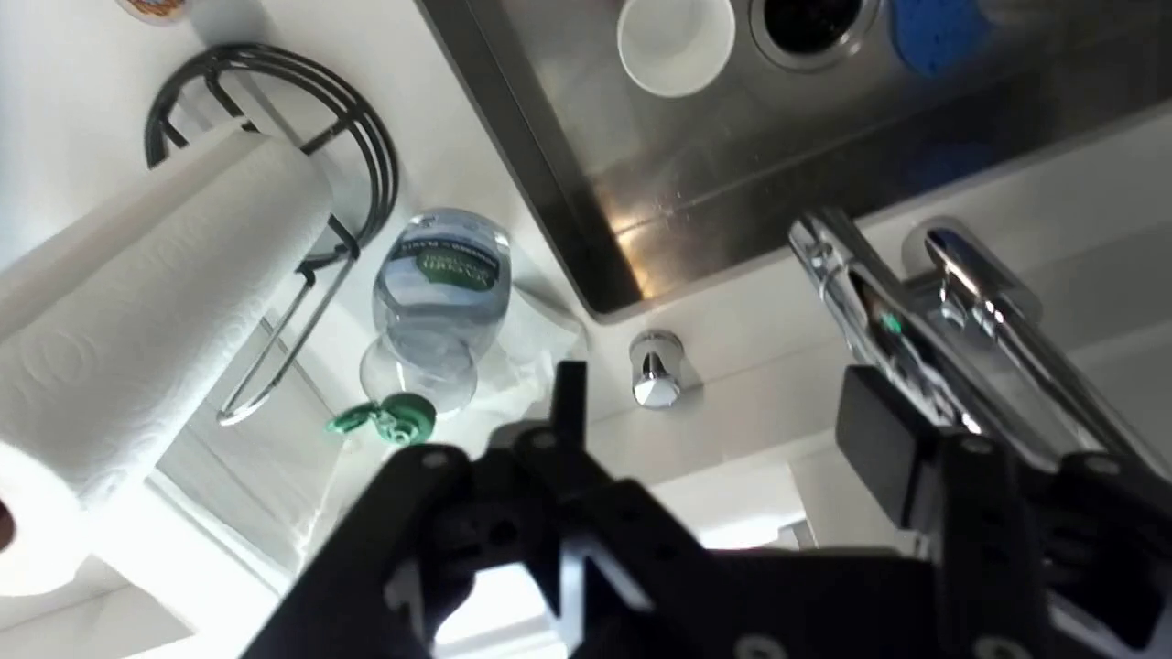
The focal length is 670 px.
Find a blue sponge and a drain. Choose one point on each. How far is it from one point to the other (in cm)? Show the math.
Blue sponge: at (921, 39), depth ≈ 59.4 cm
Drain: at (808, 30), depth ≈ 61.1 cm
Offset in the image plane ≈ 9.6 cm
Depth offset = 61.1 − 59.4 = 1.7 cm
Total distance = √(offset in the image plane² + depth offset²) = √(9.6² + 1.7²) = 9.7 cm
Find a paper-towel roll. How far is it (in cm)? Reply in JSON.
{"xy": [135, 298], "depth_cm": 27.8}
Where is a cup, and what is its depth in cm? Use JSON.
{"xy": [678, 33], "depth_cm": 58.8}
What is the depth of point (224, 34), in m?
0.441
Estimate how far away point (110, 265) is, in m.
0.282
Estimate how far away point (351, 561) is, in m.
0.091
